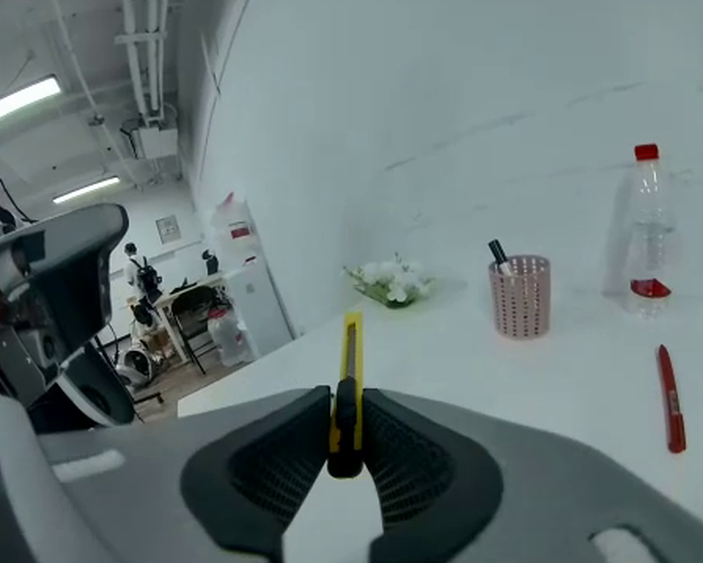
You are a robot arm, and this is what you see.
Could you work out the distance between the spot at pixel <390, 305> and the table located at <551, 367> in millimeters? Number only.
341

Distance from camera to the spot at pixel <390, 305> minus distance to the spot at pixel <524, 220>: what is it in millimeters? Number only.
172

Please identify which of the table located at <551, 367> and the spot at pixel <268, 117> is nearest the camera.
table located at <551, 367>

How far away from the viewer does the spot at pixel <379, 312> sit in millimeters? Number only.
515

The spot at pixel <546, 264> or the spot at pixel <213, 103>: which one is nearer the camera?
spot at pixel <546, 264>

